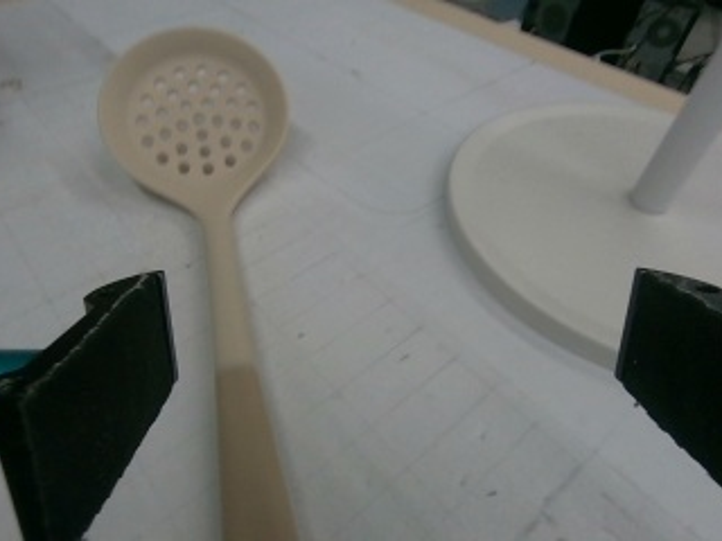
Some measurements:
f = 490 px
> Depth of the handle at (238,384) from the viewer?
approximately 18.7 centimetres
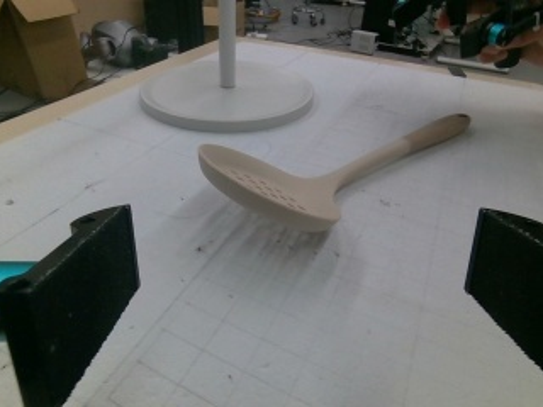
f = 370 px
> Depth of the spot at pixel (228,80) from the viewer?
approximately 43.9 centimetres
